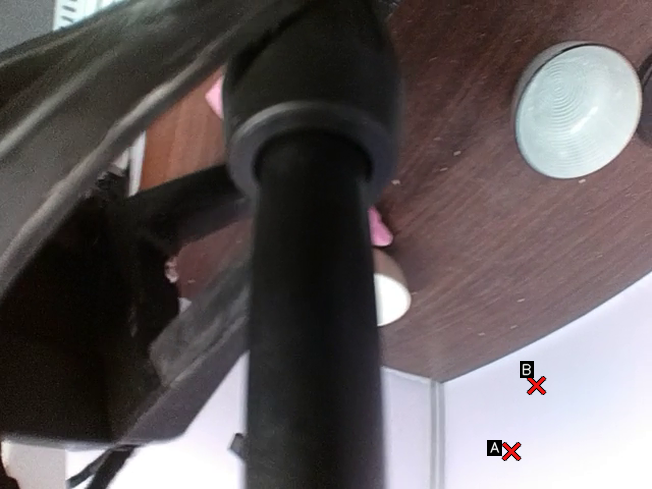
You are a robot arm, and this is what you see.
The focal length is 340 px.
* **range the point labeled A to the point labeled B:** 5.4 in
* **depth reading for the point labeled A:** 19.7 in
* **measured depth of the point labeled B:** 20.6 in
